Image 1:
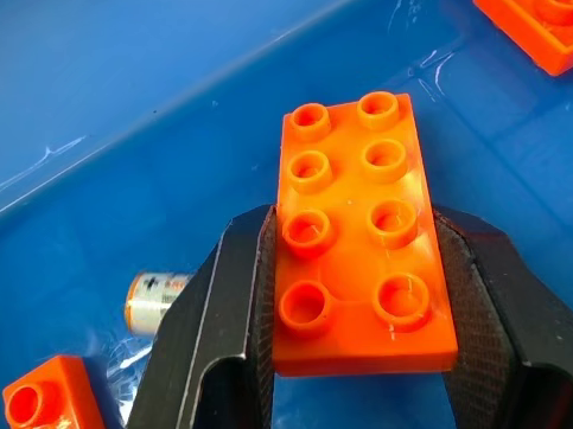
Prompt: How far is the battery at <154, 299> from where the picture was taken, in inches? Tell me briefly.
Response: 4.2 inches from the camera.

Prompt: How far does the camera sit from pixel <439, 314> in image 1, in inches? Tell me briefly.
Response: I'd say 3.1 inches.

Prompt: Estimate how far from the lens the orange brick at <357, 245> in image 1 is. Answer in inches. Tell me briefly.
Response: Somewhere near 3.5 inches.

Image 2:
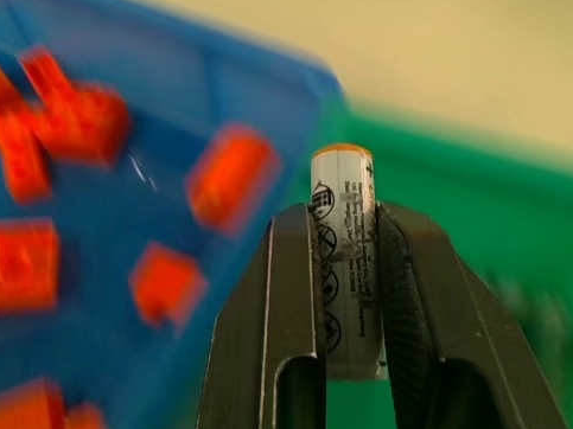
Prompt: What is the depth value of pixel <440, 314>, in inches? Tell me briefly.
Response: Somewhere near 2.5 inches.

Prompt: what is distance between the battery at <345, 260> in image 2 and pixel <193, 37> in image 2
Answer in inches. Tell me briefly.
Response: Close to 5.3 inches.

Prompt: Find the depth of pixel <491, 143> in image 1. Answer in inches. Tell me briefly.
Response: It's roughly 4.4 inches from the lens.

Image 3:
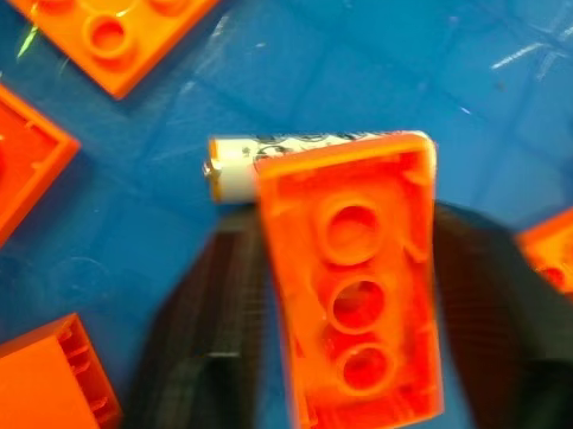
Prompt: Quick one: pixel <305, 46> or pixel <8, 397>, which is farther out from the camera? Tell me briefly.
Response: I think pixel <305, 46>.

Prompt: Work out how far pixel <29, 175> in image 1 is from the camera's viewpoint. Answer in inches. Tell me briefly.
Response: Roughly 5.1 inches.

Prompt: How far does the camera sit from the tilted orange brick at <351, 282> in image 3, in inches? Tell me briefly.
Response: 3.6 inches from the camera.

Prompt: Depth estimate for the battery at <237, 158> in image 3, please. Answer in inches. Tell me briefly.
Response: It's 3.8 inches away.

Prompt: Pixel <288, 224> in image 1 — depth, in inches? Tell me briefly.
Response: Close to 3.6 inches.

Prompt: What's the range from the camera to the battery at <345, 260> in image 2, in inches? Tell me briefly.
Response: Around 3.5 inches.

